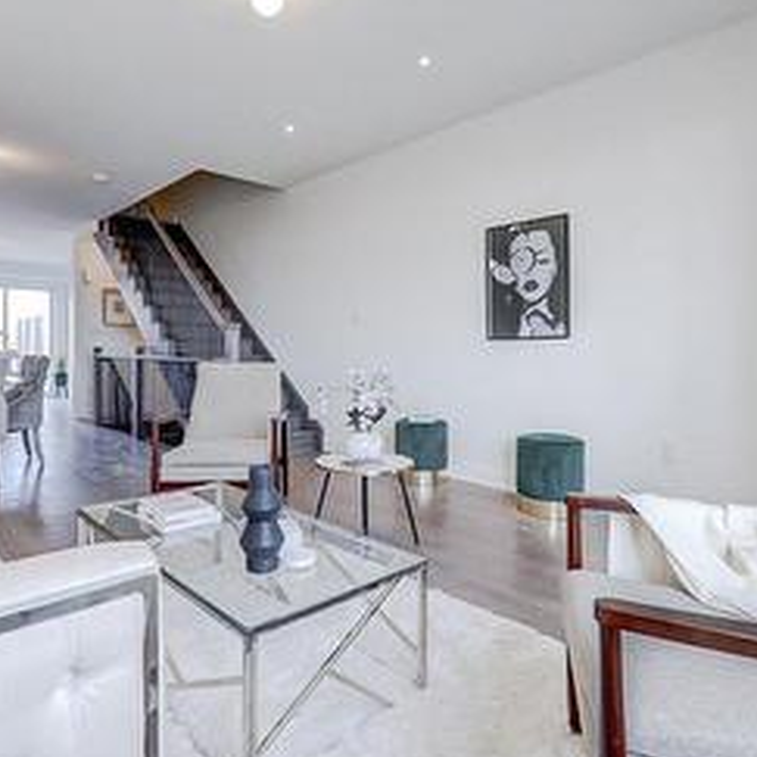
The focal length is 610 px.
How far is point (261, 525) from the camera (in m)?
1.79
